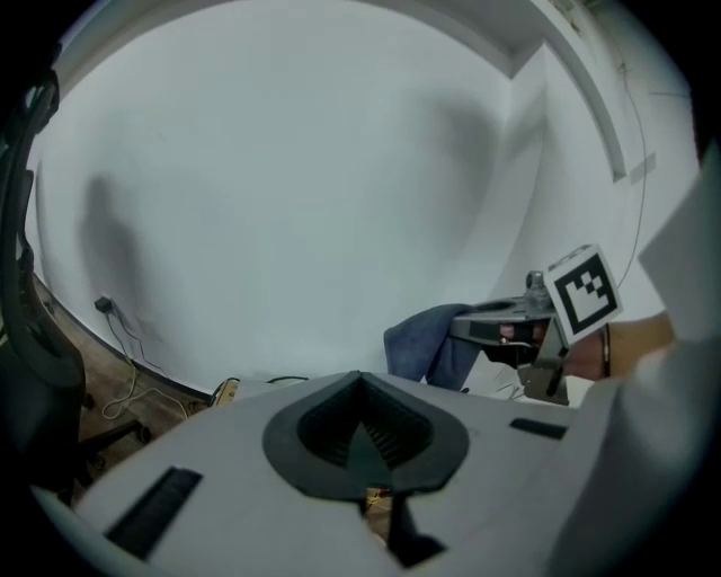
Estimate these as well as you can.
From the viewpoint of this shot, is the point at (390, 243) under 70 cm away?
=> yes
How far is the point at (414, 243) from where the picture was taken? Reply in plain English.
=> Maybe 34.2 cm.
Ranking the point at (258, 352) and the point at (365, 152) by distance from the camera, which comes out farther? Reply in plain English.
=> The farther one is the point at (258, 352).
